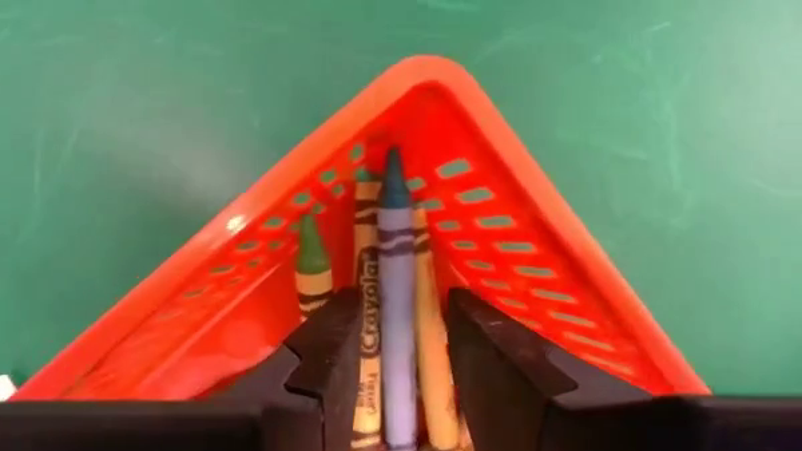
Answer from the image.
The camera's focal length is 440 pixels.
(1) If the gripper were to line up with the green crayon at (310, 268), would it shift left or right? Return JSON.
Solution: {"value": "left"}
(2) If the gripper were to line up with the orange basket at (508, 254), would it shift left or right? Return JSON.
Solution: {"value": "right"}
